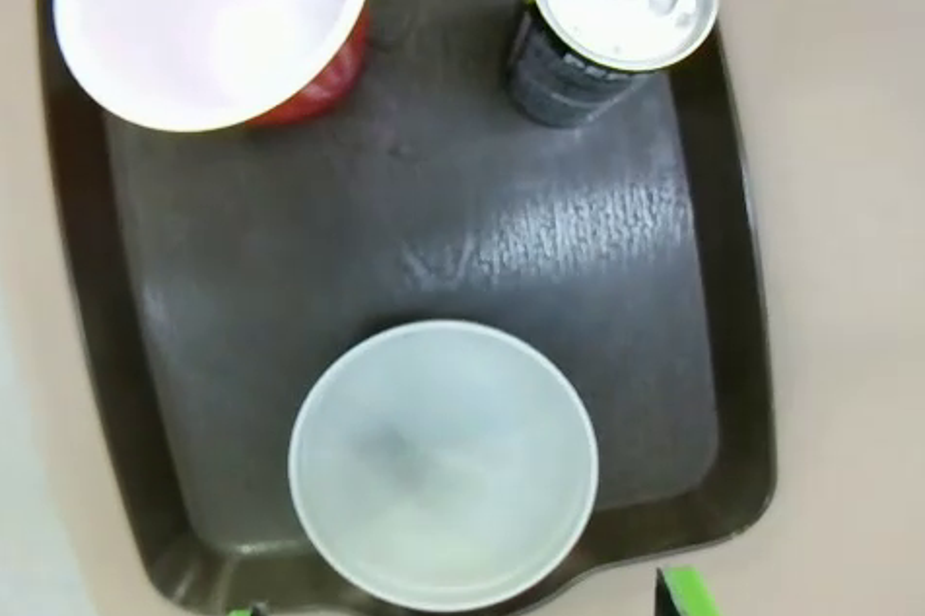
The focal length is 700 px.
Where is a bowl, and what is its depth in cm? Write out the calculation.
Location: (444, 463)
Endpoints: (443, 321), (443, 613)
Span in the image = 613 − 321 = 292 px
Actual span ≈ 12.3 cm
Distance from the camera = focal length × actual span / span in the image = 700 × 12.3 / 292 = 29.5 cm
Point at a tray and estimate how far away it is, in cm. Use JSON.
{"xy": [587, 274], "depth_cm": 29.8}
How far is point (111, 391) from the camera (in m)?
0.29
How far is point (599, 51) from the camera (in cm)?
17.6
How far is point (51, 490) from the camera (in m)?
0.31
